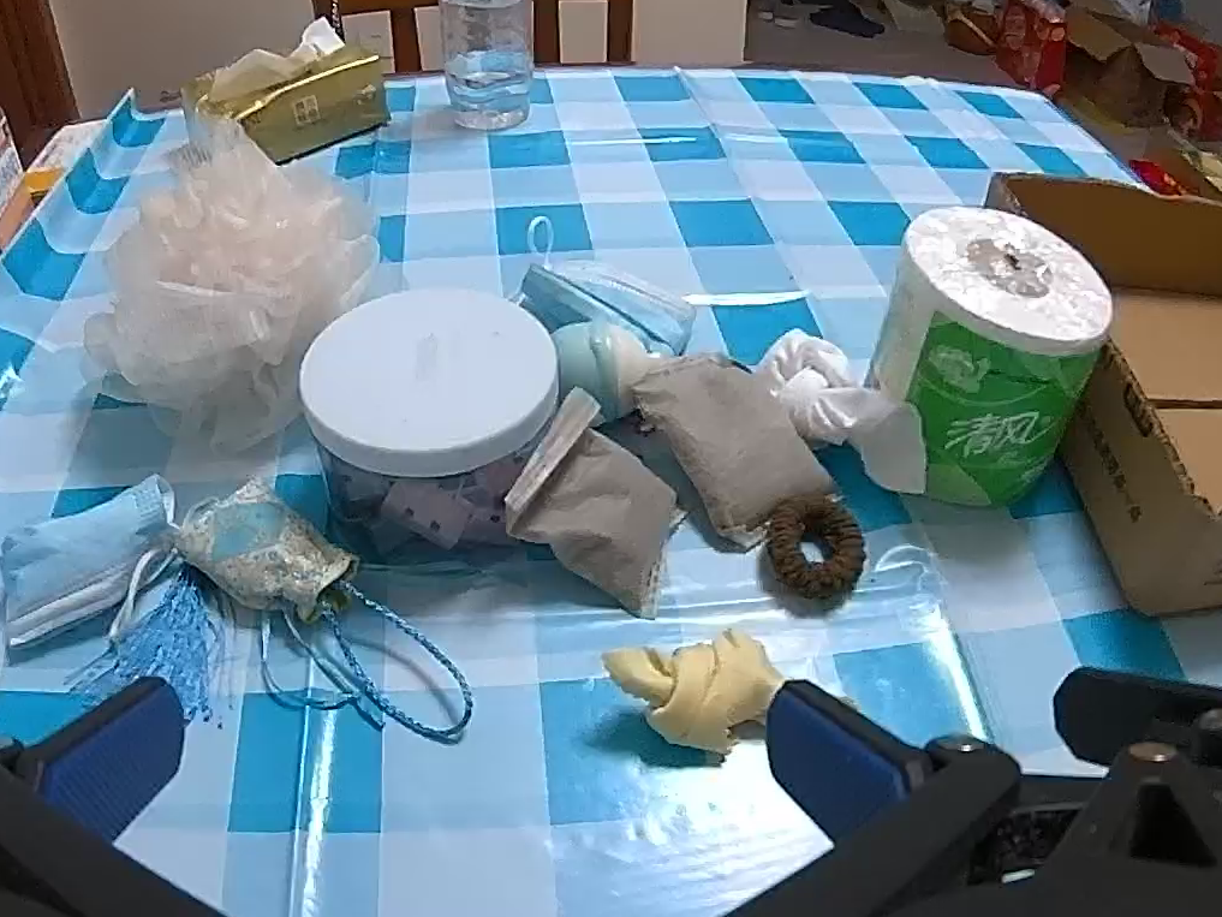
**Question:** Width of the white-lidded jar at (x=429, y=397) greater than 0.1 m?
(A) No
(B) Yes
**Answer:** (A)

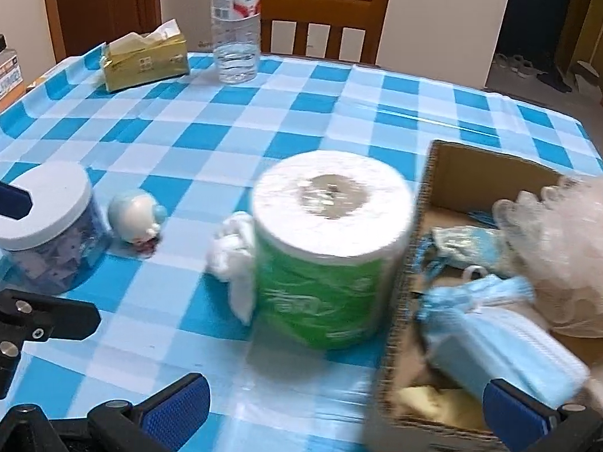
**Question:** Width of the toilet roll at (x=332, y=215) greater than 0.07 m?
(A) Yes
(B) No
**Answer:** (A)

